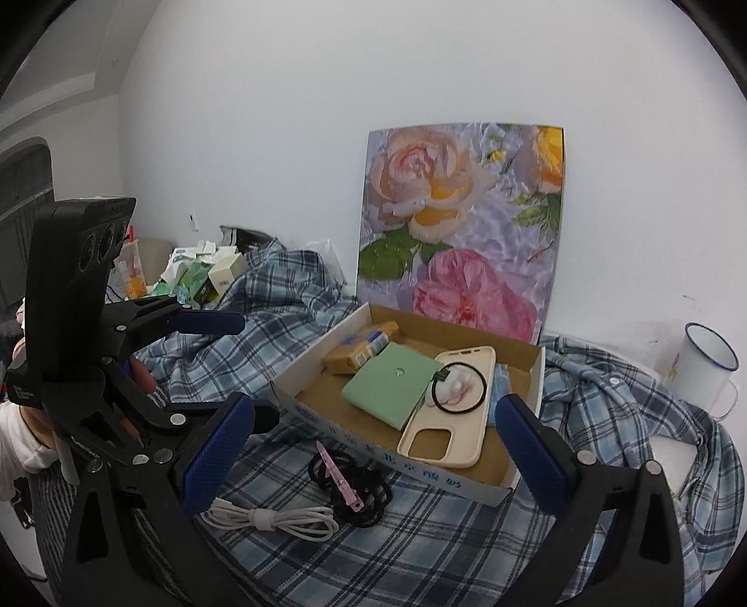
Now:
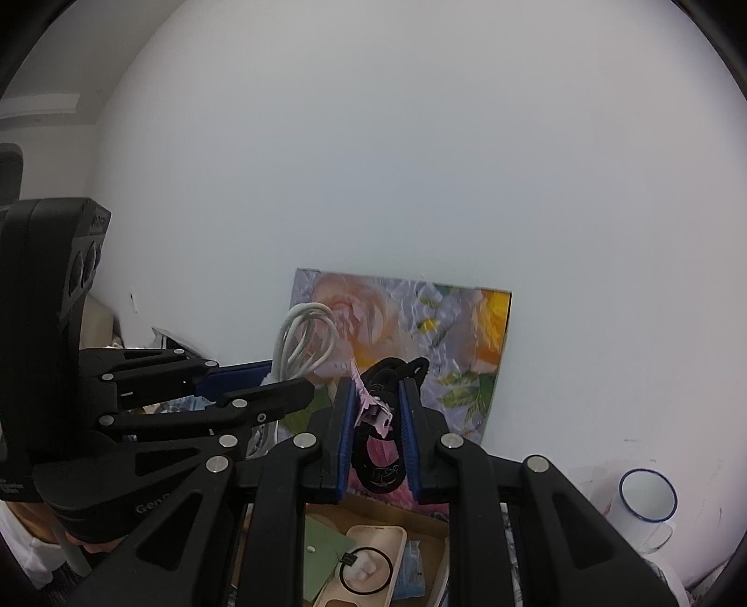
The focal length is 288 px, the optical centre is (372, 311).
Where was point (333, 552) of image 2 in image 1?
[422, 375]
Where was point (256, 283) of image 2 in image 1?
[328, 154]
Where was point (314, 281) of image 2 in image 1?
[388, 137]
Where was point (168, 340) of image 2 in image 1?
[238, 231]
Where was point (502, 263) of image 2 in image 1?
[551, 109]
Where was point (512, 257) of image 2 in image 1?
[559, 105]
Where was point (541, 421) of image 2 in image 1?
[606, 259]
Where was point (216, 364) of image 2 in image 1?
moved
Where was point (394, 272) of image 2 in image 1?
[460, 121]
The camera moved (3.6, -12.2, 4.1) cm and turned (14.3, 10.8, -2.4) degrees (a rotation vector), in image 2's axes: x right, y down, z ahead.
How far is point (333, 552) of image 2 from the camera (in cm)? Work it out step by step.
In image 1: (422, 375)
Lens distortion: too large to triangulate
Depth by eye: about 22.3 cm
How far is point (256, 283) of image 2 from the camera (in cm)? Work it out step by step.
In image 1: (328, 154)
Lens distortion: too large to triangulate
Depth by eye: about 46.2 cm
